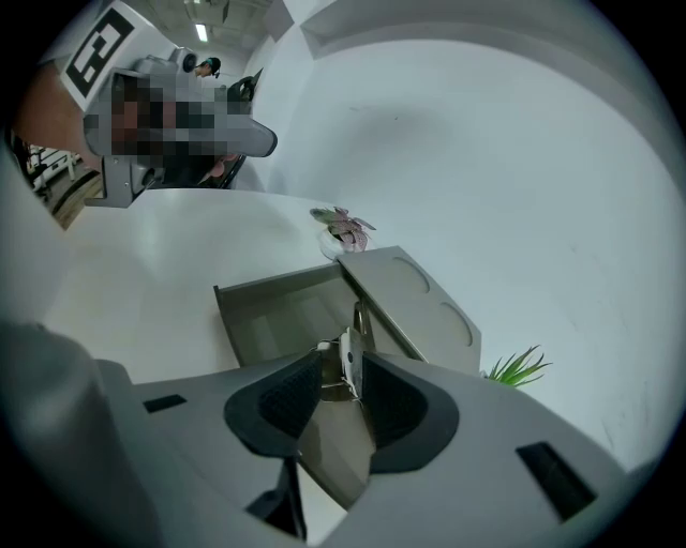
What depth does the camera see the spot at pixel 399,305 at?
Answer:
19 cm.
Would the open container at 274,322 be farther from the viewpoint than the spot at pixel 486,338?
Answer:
No.
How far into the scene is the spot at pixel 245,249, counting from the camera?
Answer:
21 cm.
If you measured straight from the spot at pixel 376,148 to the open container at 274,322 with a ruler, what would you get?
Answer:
45 cm.
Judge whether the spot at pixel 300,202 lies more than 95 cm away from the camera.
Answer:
No.
